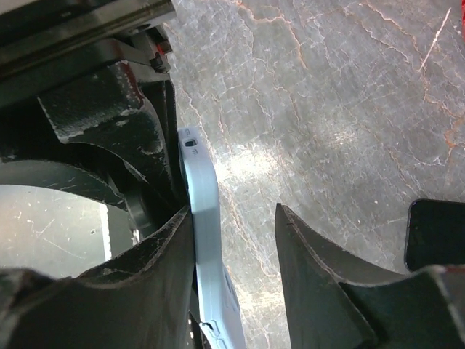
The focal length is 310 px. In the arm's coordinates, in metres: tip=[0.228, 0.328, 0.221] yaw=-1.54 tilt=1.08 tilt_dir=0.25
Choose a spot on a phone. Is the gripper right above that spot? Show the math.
Phone: at (460, 233)
Going straight down, the gripper lands at: (235, 212)
Offset right in the image: about 0.136 m
Offset up in the image: about -0.016 m
Image right, in the arm's axes = (cos(yaw), sin(yaw)) = (cos(-1.54), sin(-1.54)) = (0.031, -1.000)
Image up, in the arm's axes = (-sin(yaw), cos(yaw)) = (1.000, 0.031)
Move = offset right * image right + offset up * image up = 0.136 * (0.031, -1.000) + (-0.016) * (1.000, 0.031) = (-0.012, -0.136) m
Target = tip + move = (0.228, 0.328) + (-0.012, -0.136) = (0.216, 0.192) m
Length of the move = sqrt((-0.012)^2 + (-0.136)^2) = 0.137 m
Lined up (within 0.02 m)? 0.137 >= 0.02, so no
